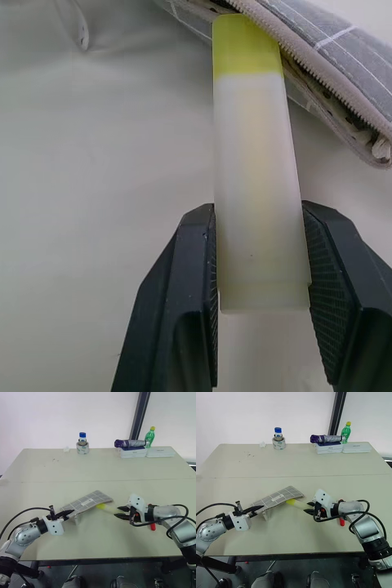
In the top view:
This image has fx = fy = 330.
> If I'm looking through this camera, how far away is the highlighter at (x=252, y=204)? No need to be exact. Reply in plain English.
Along the camera's viewing axis, the highlighter at (x=252, y=204) is 9 centimeters out.
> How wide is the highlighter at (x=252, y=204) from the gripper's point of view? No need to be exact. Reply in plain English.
For the highlighter at (x=252, y=204), the width is 2 centimeters.
